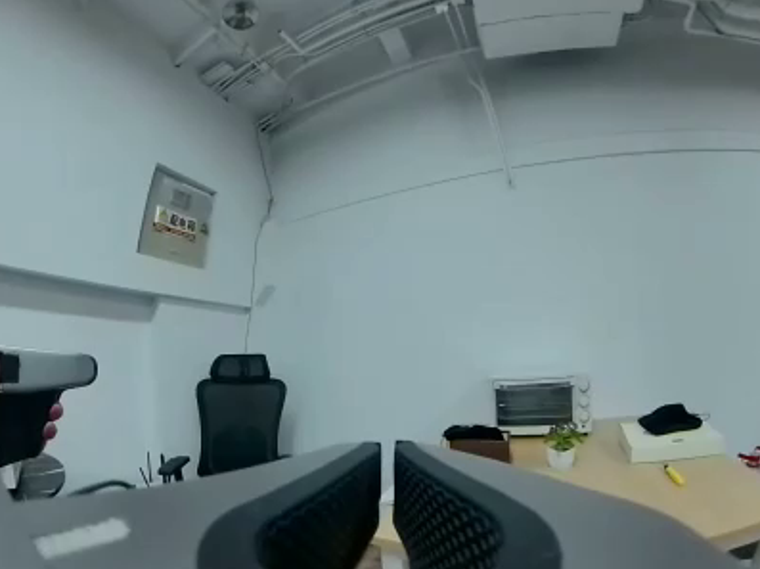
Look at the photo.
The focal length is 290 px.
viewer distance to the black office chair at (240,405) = 146.5 cm
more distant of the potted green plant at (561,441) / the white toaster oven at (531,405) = The white toaster oven
